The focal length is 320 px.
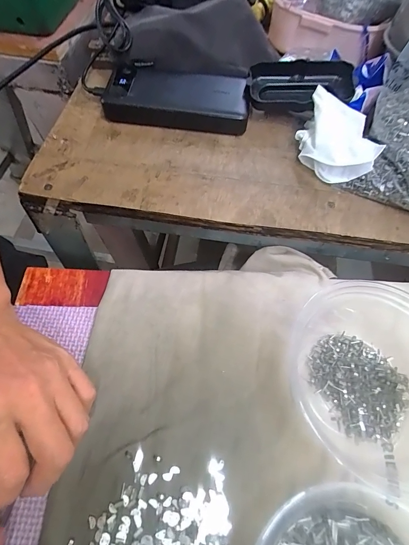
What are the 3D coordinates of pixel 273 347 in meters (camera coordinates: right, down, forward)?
(0.058, 0.062, 0.267)

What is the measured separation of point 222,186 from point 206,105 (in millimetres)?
95

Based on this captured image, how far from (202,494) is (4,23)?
26.10 inches

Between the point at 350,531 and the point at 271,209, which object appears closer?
the point at 350,531

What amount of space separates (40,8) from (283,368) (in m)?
0.610

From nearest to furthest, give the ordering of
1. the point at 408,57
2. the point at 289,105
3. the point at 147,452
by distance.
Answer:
the point at 147,452, the point at 408,57, the point at 289,105

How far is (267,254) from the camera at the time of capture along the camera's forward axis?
34.0cm

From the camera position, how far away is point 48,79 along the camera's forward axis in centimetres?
51.7

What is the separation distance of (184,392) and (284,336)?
0.096 meters

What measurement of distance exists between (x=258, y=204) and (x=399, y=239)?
13.0 cm

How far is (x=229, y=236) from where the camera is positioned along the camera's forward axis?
0.348m

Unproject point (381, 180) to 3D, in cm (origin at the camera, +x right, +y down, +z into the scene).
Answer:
(16.4, -8.5, 29.7)

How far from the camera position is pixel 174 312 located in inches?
10.79

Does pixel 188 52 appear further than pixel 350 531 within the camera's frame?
Yes

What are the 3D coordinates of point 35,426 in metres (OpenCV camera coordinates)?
(-0.094, 0.086, 0.178)

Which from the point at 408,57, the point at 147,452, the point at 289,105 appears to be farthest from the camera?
the point at 289,105

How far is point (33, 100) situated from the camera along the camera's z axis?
22.06 inches

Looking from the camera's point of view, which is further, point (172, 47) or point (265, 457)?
point (172, 47)

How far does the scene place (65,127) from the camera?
0.348 m

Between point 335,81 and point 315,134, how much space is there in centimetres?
8.6

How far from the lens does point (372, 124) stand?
12.77 inches

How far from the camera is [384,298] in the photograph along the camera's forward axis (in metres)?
0.291

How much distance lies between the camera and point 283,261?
13.06 inches
